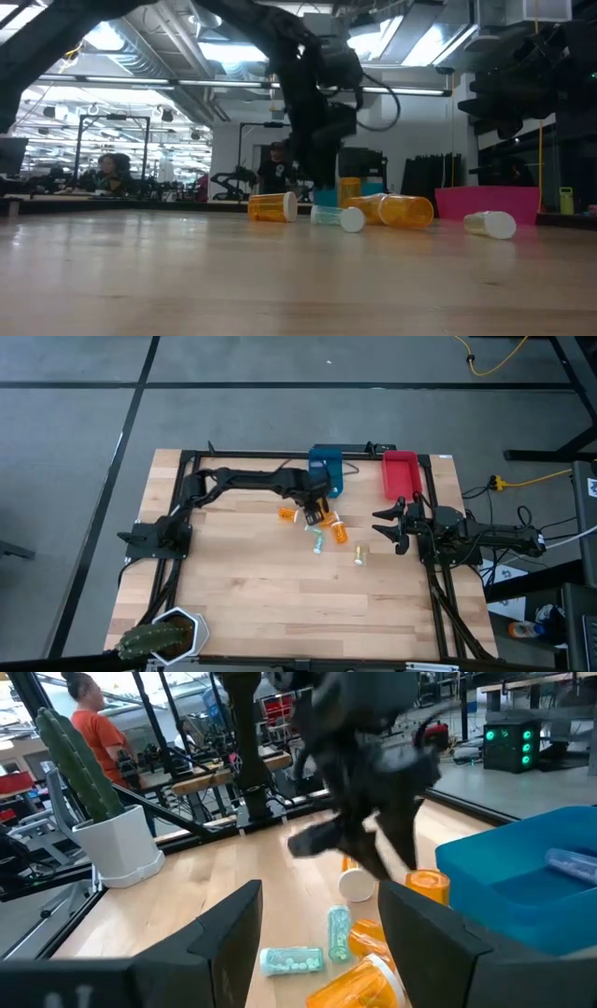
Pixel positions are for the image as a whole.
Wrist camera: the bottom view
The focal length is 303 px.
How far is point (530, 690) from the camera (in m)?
3.276
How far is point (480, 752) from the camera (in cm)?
384.9
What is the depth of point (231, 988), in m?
0.070
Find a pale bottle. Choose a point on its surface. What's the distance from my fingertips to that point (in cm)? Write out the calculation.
Where the fingertips would meet: pixel (327, 891), depth ≈ 10.9 cm
Pale bottle: pixel (565, 863), depth ≈ 34.1 cm
Ahead = object depth - fingertip depth = 34.1 - 10.9 = 23.2 cm
Right of the fingertips ≈ 29.5 cm
Down from the fingertips ≈ 0.8 cm
Total distance = √(ahead² + right² + down²) = √(23.2² + 29.5² + 0.8²) = 37.5 cm
